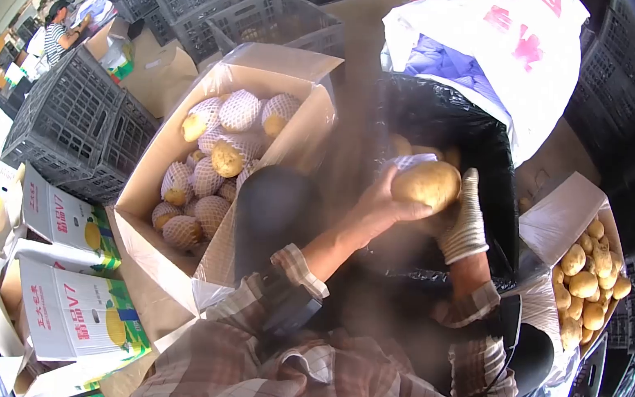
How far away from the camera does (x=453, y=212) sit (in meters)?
0.35

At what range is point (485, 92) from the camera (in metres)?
0.50

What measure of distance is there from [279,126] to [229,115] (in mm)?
115

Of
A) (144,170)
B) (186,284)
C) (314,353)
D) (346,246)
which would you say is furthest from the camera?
(144,170)

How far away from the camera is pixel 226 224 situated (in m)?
0.40

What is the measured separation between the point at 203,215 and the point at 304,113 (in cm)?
30.4

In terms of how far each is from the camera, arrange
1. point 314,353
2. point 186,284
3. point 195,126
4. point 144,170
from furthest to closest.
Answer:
point 195,126 > point 144,170 > point 186,284 > point 314,353

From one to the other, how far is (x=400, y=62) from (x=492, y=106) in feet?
0.89

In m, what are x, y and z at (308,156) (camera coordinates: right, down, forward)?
(-0.019, -0.087, 0.520)

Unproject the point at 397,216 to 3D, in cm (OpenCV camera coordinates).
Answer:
(10.0, 2.1, 30.5)

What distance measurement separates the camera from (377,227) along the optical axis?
0.31 meters

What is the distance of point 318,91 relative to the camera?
1.579 feet

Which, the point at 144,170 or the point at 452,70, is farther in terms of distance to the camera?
the point at 452,70

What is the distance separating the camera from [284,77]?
0.52 metres

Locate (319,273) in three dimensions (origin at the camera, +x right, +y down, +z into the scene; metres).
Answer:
(0.003, 0.094, 0.305)

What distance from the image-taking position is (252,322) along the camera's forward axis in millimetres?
260

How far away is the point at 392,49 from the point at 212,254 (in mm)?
639

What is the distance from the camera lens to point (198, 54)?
100.1 centimetres

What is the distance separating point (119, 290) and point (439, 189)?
0.99 metres

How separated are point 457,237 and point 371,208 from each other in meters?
0.13

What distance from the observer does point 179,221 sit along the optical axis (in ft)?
1.54

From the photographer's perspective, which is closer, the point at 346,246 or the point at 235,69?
the point at 346,246
